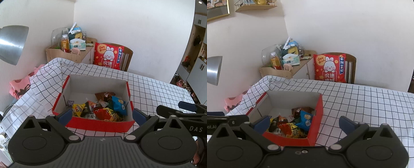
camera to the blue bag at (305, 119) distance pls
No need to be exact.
347 millimetres.
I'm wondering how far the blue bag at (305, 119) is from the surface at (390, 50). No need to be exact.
1140 millimetres.
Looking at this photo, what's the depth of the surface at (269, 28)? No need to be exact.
934 millimetres.
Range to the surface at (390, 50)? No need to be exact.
873 millimetres.
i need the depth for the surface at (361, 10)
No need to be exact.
801 millimetres.
